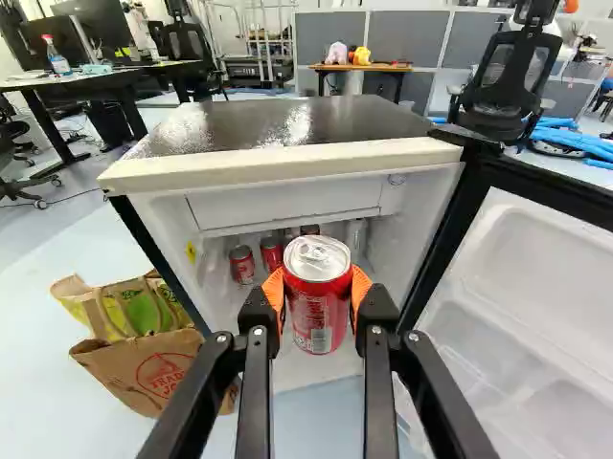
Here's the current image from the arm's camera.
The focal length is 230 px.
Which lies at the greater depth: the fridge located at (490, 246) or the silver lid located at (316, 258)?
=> the fridge
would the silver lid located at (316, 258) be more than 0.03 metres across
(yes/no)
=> yes
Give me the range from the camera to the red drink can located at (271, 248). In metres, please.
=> 0.590 metres
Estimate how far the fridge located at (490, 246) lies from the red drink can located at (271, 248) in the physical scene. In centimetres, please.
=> 45.2 centimetres
